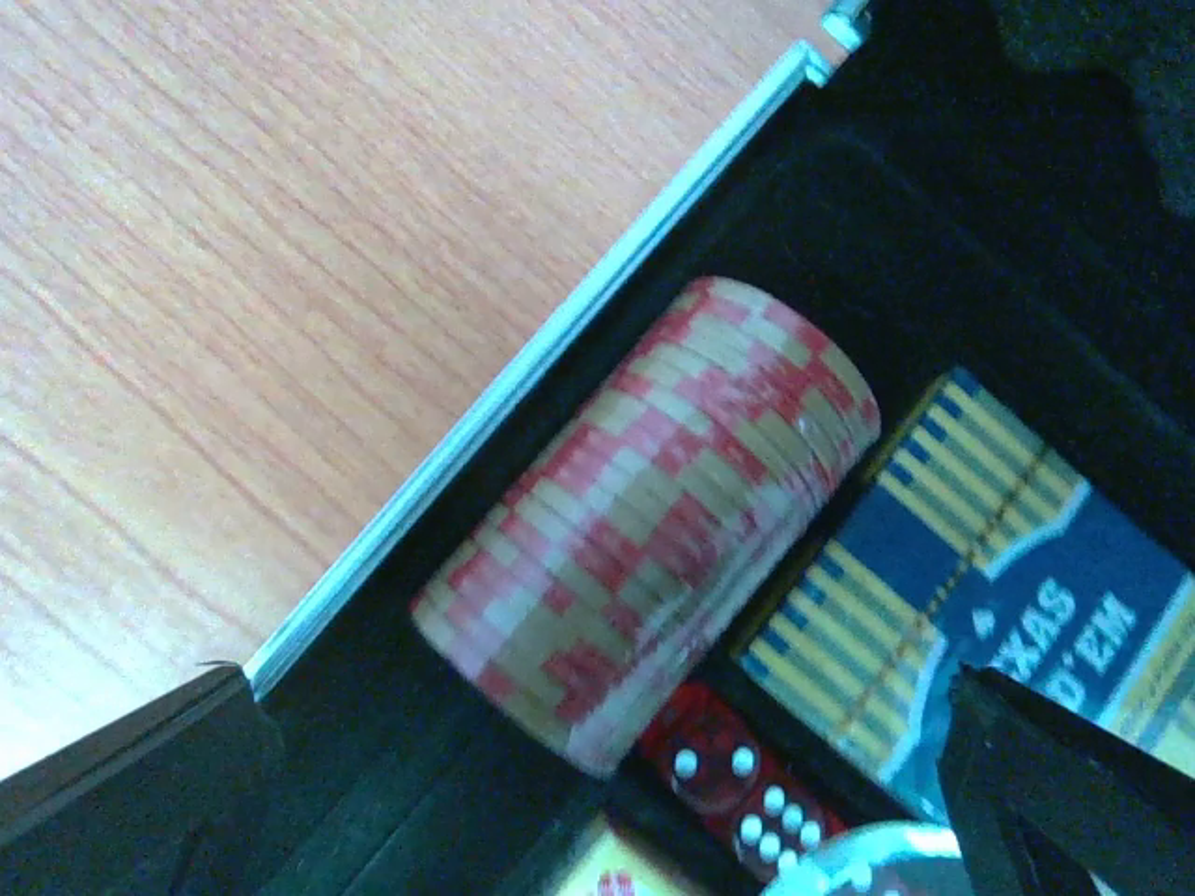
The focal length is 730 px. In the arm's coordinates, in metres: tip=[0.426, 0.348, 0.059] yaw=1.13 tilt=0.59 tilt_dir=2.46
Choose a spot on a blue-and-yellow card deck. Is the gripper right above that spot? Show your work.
Blue-and-yellow card deck: pixel (981, 555)
Spot straight below the gripper: (605, 703)
Gap right in the picture: about 0.068 m
Gap up in the picture: about 0.019 m
Picture right, in the arm's axes = (cos(yaw), sin(yaw)) = (cos(1.13), sin(1.13)) = (0.427, 0.904)
Picture up, in the arm's axes = (-sin(yaw), cos(yaw)) = (-0.904, 0.427)
Move = gap right * picture right + gap up * picture up = 0.068 * (0.427, 0.904) + 0.019 * (-0.904, 0.427) = (0.012, 0.070) m
Goal = tip + move = (0.426, 0.348) + (0.012, 0.070) = (0.438, 0.418) m
Distance to move = sqrt(0.012^2 + 0.070^2) = 0.071 m
Lined up (within 0.02 m)? 0.071 >= 0.02, so no
